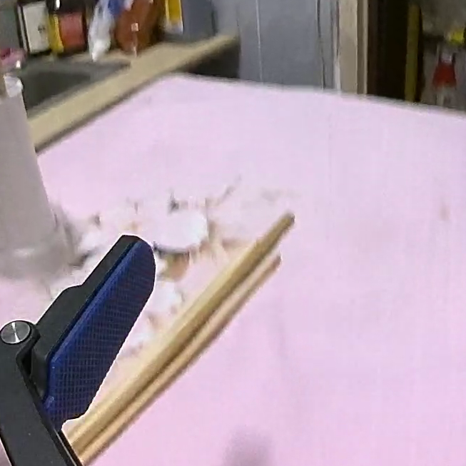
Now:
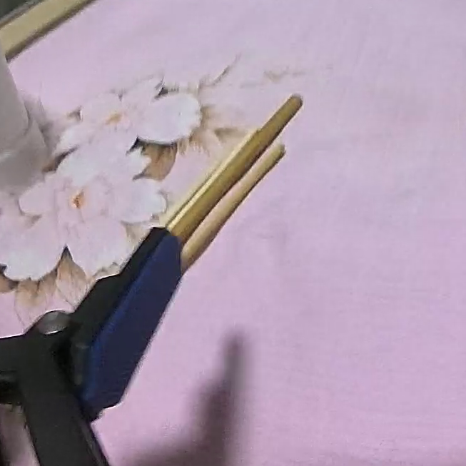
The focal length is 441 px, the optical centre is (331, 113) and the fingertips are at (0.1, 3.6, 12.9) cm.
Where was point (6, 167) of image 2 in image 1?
[37, 259]
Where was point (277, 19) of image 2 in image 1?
[270, 144]
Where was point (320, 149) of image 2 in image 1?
[310, 258]
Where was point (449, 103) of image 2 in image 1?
[423, 217]
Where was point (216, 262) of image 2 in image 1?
[223, 355]
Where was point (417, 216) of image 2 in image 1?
[395, 316]
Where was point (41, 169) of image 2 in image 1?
[68, 264]
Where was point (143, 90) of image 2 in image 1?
[156, 204]
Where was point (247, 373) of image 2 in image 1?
out of view
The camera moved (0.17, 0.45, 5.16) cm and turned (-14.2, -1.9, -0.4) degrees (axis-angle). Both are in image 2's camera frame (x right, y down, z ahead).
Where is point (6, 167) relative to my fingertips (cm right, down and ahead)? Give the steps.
Match in image 1: (37, 259)
Lens distortion: large, but it has little effect on this depth
Corrected for the turn = (37, 259) rotated by (14.2, 1.9, 0.4) degrees = (70, 141)
Parallax in x = 70 - 6 = 64 px
Pixels from centre = 70 - 331 = -261 px
Depth = (focal length × move right - pixels from centre × move ahead) / parallax = (441 × 0.17 - (-261) × 5.16) / 64 = (74.97 - (-1346.76)) / 64 = 1421.73 / 64 = 22.2 cm
Right of the camera ≈ -20.7 cm
Down from the camera ≈ 3.4 cm
From the fingertips = (right, down, depth) - fingertips = (-20.7, 3.4, 22.2) - (0.1, 3.6, 12.9) = (-20.8, -0.2, 9.3) cm
Would closing now pinch that exact spot? no
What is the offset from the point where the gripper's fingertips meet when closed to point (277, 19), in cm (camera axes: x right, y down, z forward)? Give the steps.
Match in image 1: (270, 144)
Lens distortion: too large to triangulate
Estimated depth ≈ 36.2 cm
Right of the camera ≈ -4.6 cm
Down from the camera ≈ -7.9 cm
From the fingertips = (right, down, depth) - fingertips = (-4.6, -7.9, 36.2) - (0.1, 3.6, 12.9) = (-4.7, -11.5, 23.3) cm
Would closing now pinch that exact spot? no
